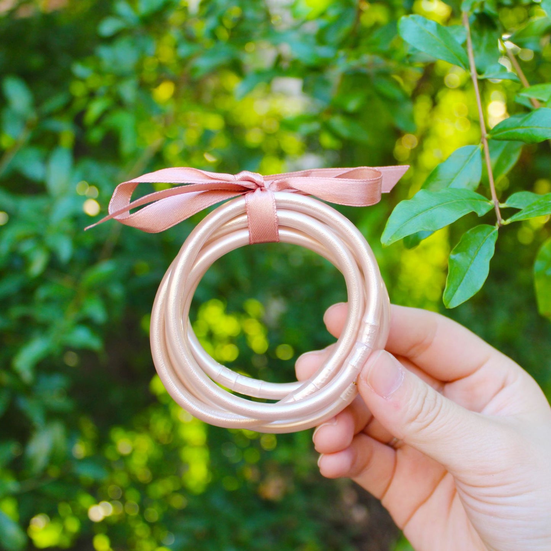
(1) The ribbon bow, length end to end? (in cm)
Solution: Somewhere around 10.3 cm.
(2) If I'm looking through this camera, how far away is the ribbon bow? (in cm)
Solution: Its depth is about 24.8 cm.
